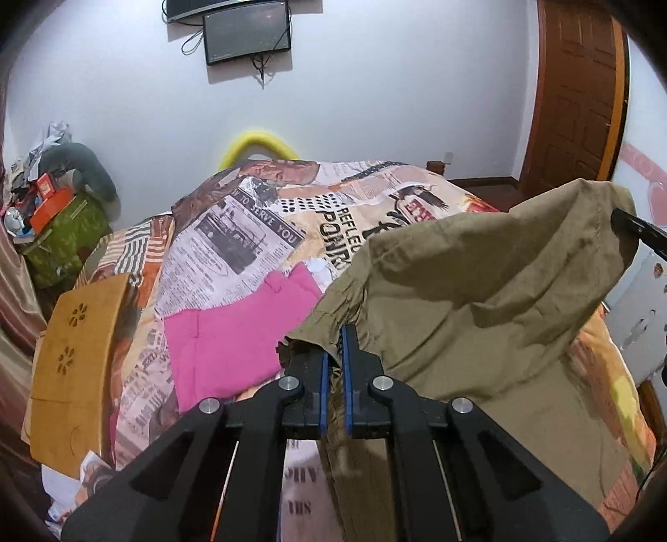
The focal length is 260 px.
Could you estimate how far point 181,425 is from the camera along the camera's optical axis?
0.052 meters

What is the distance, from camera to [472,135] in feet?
4.841

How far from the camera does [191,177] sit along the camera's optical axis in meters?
1.164

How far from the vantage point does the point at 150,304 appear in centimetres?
41.1

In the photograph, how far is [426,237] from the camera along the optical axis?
0.153m

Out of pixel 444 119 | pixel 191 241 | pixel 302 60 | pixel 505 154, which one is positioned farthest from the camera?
pixel 505 154

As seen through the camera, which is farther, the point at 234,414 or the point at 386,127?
the point at 386,127

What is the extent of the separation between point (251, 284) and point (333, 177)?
1.051ft

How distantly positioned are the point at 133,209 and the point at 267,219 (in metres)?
1.253

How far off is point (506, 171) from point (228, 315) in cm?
240.6

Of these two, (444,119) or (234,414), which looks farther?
(444,119)

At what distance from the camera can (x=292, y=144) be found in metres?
1.240

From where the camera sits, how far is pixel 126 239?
2.120 feet

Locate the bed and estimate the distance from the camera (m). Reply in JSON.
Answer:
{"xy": [250, 234], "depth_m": 0.487}

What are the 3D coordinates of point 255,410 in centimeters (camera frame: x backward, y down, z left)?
(-6.3, 4.1, 2.3)

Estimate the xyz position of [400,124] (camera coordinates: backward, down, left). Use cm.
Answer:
(-131.5, -85.9, -38.4)

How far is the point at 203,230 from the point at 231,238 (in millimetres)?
72

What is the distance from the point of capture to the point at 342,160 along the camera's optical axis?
138.6 centimetres
